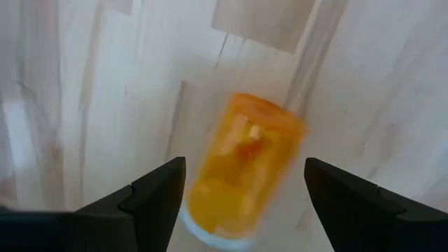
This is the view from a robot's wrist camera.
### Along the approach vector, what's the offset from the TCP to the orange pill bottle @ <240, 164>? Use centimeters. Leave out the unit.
0.9

